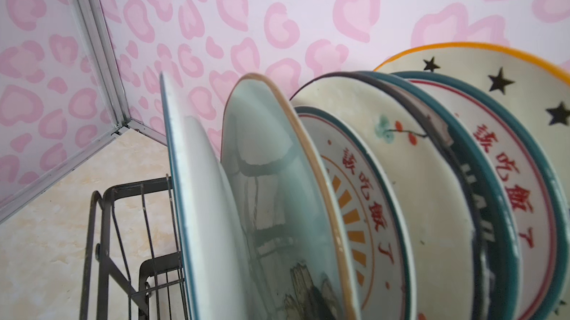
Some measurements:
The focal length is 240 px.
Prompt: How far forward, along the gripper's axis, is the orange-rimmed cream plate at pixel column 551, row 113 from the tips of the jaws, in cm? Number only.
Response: 6.1

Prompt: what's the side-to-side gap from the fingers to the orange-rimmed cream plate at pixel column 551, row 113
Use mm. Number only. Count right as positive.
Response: 151

